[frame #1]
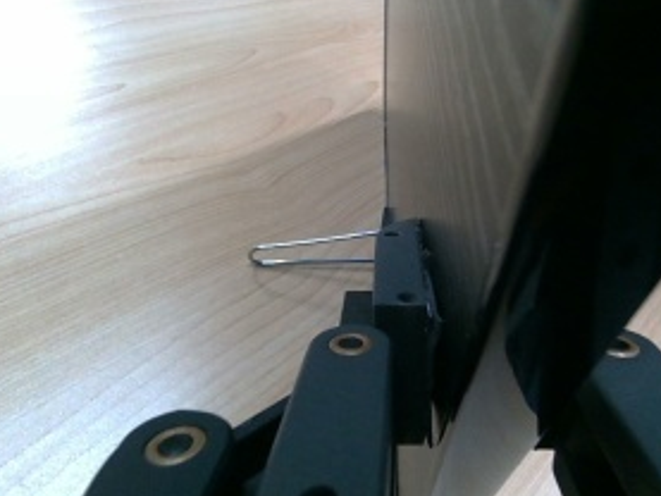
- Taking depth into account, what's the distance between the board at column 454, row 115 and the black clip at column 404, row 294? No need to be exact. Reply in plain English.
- Roughly 29 millimeters in a straight line.
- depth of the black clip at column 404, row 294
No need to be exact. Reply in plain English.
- Roughly 84 millimeters from the viewpoint.
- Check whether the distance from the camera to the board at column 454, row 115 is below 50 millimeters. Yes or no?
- no
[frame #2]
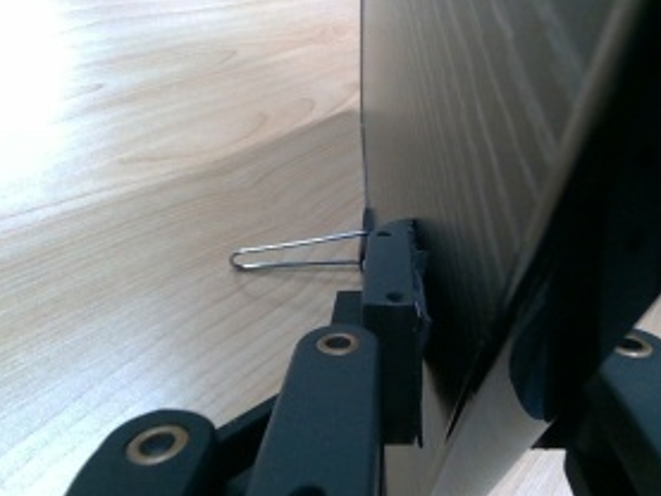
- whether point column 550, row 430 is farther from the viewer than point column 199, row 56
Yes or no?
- no
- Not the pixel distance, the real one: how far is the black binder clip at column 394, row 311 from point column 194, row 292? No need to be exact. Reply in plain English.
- Best guess: 194 millimeters.
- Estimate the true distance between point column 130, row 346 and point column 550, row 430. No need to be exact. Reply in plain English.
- Straight line: 200 millimeters.
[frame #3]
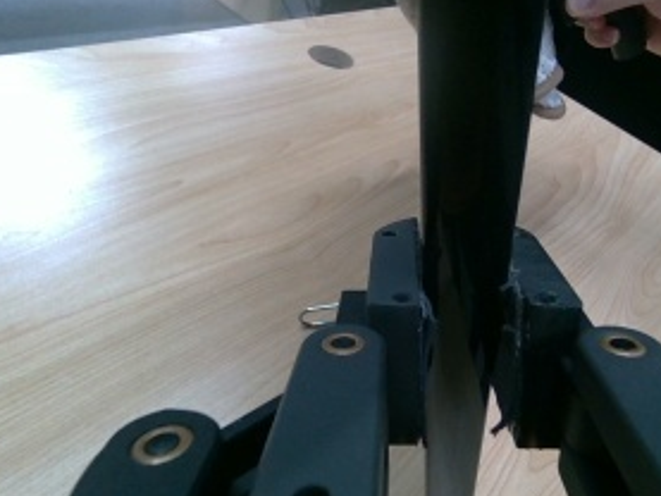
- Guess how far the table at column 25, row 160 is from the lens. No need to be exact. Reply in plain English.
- Roughly 353 millimeters from the viewpoint.
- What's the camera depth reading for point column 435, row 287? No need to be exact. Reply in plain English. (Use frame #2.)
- The depth is 91 millimeters.
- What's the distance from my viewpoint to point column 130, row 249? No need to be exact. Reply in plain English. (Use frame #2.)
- Close to 265 millimeters.
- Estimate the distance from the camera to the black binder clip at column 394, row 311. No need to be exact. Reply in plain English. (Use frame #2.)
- Approximately 81 millimeters.
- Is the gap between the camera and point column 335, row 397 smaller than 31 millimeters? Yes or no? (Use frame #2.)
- no
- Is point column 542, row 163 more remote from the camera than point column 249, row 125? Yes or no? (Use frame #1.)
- no
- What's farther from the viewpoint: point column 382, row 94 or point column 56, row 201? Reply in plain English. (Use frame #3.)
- Point column 382, row 94, by depth.
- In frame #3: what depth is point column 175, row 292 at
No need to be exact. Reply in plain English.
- Point column 175, row 292 sits about 302 millimeters away.
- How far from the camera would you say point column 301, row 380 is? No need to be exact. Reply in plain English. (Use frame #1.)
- The depth is 69 millimeters.
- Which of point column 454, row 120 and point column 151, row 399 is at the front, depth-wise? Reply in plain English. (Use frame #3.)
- Point column 454, row 120.
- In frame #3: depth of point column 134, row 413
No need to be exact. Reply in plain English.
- Looks like 249 millimeters.
